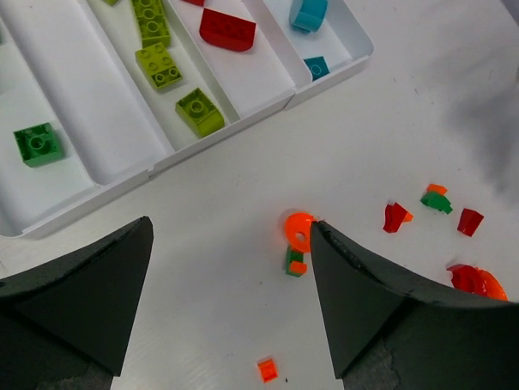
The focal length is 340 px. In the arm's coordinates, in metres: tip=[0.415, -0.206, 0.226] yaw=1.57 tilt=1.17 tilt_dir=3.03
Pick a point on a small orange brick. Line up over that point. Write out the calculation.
Small orange brick: pixel (268, 369)
Spot straight below the gripper: (188, 256)
Offset right in the image ≈ 0.085 m
Offset up in the image ≈ -0.110 m
Image right, in the arm's axes = (cos(yaw), sin(yaw)) = (cos(1.57), sin(1.57)) = (0.001, 1.000)
Image up, in the arm's axes = (-sin(yaw), cos(yaw)) = (-1.000, 0.001)
Move = offset right × image right + offset up × image up = 0.085 × (0.001, 1.000) + (-0.110) × (-1.000, 0.001) = (0.110, 0.085) m
Target = tip + move = (0.415, -0.206) + (0.110, 0.085) = (0.525, -0.121) m
Distance to move = √(0.110² + 0.085²) = 0.139 m
Already lined up (within 0.02 m)? 0.139 ≥ 0.02, so no
